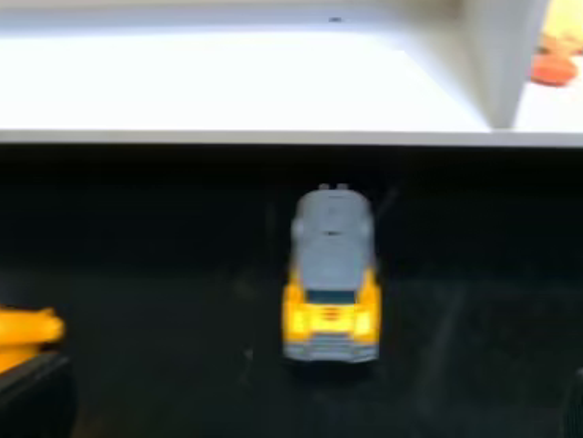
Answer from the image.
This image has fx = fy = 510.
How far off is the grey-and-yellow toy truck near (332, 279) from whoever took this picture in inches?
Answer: approximately 11.6 inches
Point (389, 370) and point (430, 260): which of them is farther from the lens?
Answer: point (430, 260)
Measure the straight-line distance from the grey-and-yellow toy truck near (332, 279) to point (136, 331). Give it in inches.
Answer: approximately 5.9 inches
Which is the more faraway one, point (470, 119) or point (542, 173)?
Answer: point (542, 173)
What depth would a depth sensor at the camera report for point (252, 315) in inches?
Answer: approximately 14.1 inches
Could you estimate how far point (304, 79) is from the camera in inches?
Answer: approximately 15.5 inches
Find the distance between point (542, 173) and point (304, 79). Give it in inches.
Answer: approximately 8.7 inches
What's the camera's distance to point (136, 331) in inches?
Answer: approximately 13.9 inches
